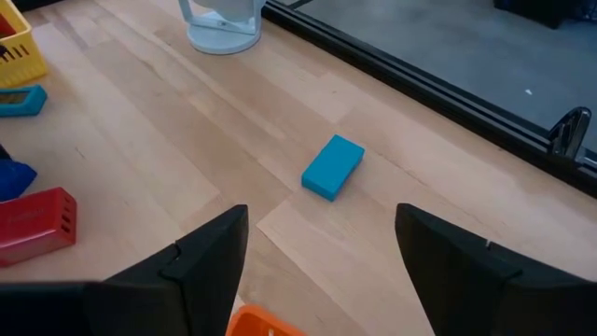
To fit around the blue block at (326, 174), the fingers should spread 1.3 inches.
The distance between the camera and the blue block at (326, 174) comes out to 10.9 inches.
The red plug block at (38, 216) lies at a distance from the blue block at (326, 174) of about 9.3 inches.
